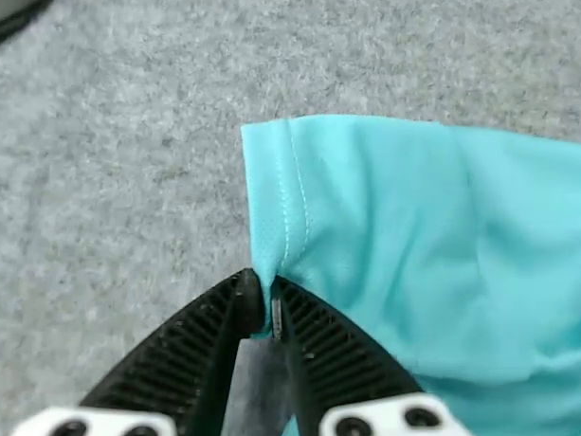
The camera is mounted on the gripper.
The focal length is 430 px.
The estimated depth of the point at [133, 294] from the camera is 147 mm.
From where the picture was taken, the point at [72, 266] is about 149 mm away.
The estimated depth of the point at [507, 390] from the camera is 135 mm.
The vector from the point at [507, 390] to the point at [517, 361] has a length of 9 mm.
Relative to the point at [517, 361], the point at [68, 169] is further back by 24 mm.
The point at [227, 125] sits 168 mm from the camera.
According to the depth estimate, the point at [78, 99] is 169 mm from the camera.
